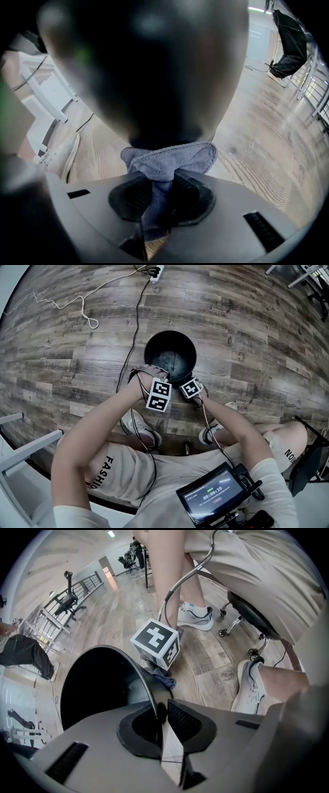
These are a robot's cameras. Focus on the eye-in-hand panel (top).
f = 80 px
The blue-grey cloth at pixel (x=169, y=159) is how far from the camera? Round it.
8 centimeters.
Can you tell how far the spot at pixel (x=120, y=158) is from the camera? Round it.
15 centimeters.
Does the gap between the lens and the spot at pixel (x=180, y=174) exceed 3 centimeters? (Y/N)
Y.
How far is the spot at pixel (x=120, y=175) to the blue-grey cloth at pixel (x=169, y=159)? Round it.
12 centimeters.
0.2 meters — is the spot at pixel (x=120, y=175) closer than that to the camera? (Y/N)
Y.
